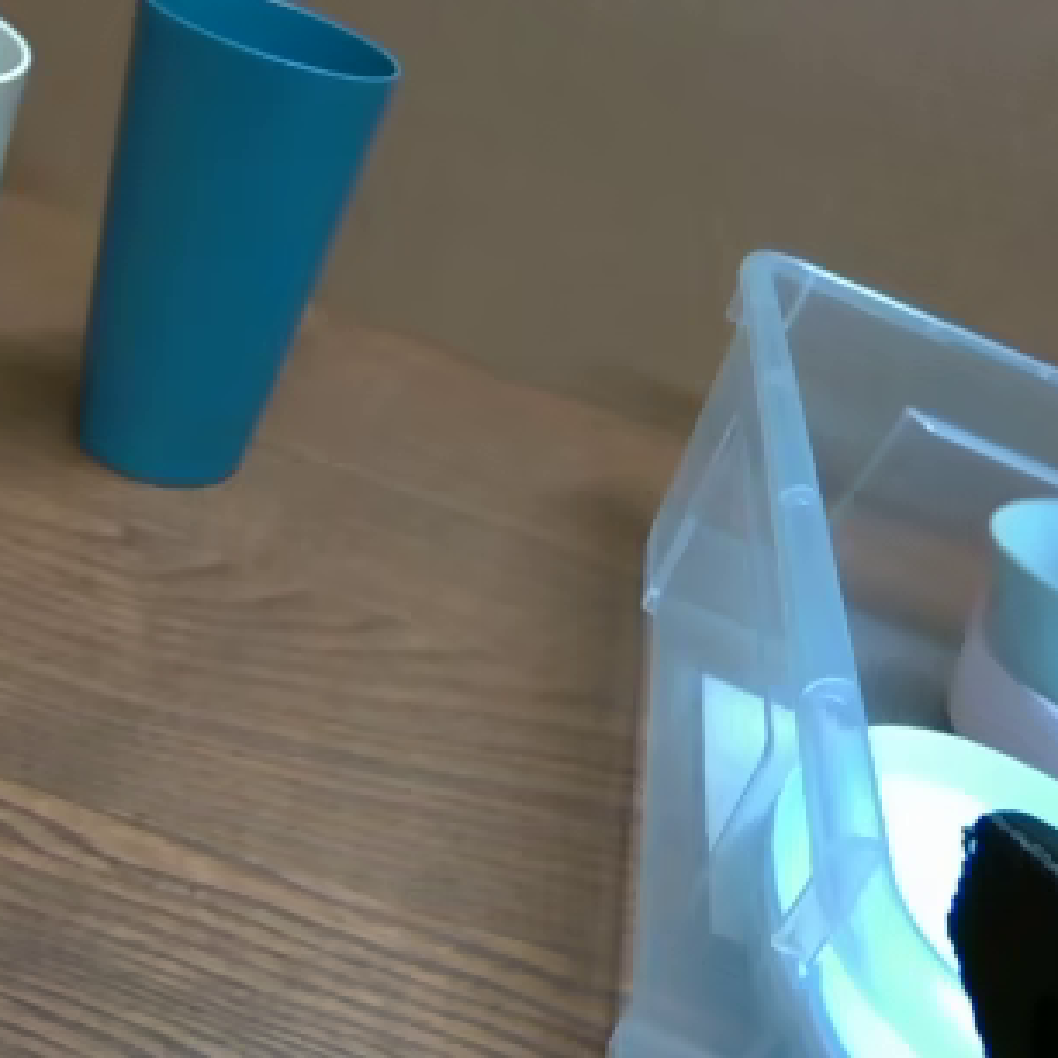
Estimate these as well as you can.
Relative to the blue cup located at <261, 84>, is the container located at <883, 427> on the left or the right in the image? right
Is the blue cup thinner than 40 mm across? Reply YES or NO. NO
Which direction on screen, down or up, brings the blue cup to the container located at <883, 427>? down
